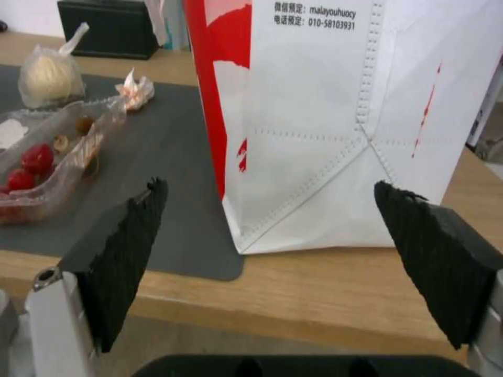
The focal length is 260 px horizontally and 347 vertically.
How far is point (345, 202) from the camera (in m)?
0.23
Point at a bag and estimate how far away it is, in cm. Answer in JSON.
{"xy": [335, 120], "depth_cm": 20.4}
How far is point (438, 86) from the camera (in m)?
0.20
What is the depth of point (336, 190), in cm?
22.5
